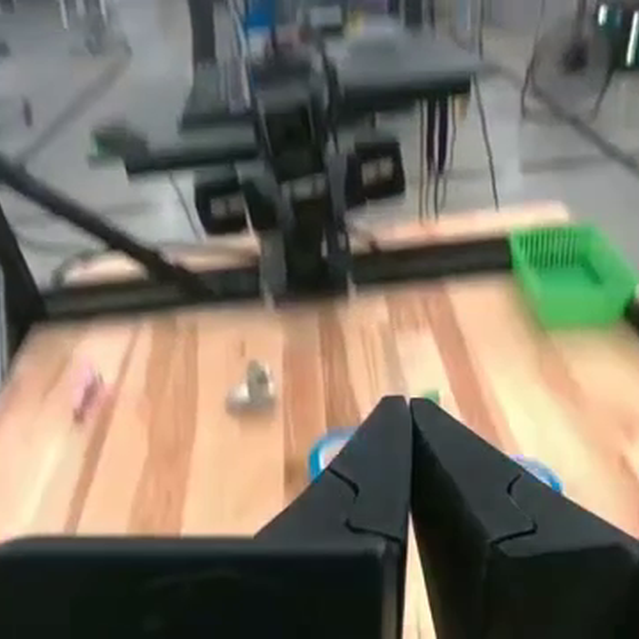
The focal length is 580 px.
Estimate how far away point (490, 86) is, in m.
4.58
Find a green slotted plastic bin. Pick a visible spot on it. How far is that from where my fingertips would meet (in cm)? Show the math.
Where the fingertips would meet: pixel (409, 419), depth: about 10.9 cm
Green slotted plastic bin: pixel (575, 276), depth: about 74.3 cm
Forward = object depth - fingertip depth = 74.3 - 10.9 = 63.4 cm
Right of the fingertips: about 27.6 cm
Down from the fingertips: about -7.8 cm
Total distance = sqrt(forward^2 + right^2 + down^2) = sqrt(63.4^2 + 27.6^2 + (-7.8)^2) = 69.6 cm
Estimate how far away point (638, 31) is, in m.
4.22
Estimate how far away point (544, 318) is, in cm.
66.2
